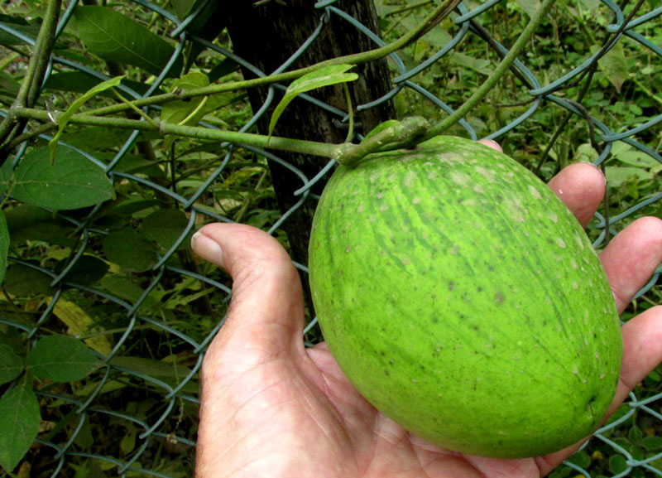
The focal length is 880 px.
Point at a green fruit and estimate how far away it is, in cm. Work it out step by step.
Location: (466, 301)
Endpoints: (342, 166), (587, 432)
Size in the image = √((587 - 342)² + (432 - 166)²) = 362 px
Physical size ≈ 11.9 cm
Depth = focal length · physical size / size in the image = 880 · 11.9 / 362 = 28.9 cm
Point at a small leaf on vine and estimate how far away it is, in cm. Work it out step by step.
Location: (310, 84)
Endpoints: (269, 123), (352, 65)
Size in the image = √((352 - 269)² + (123 - 65)²) = 101 px
Physical size ≈ 3.4 cm
Depth = focal length · physical size / size in the image = 880 · 3.4 / 101 = 29.6 cm
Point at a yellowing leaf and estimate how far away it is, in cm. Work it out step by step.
Location: (81, 325)
Endpoints: (57, 301), (109, 353)
Size in the image = √((109 - 57)² + (353 - 301)²) = 74 px
Physical size ≈ 4.1 cm
Depth = focal length · physical size / size in the image = 880 · 4.1 / 74 = 48.8 cm
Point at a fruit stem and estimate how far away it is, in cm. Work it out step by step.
Location: (386, 140)
Endpoints: (336, 159), (429, 123)
Size in the image = √((429 - 336)² + (159 - 123)²) = 100 px
Physical size ≈ 3.5 cm
Depth = focal length · physical size / size in the image = 880 · 3.5 / 100 = 30.8 cm
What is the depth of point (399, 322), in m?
0.284
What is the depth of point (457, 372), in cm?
27.9
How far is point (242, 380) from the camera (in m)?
0.359
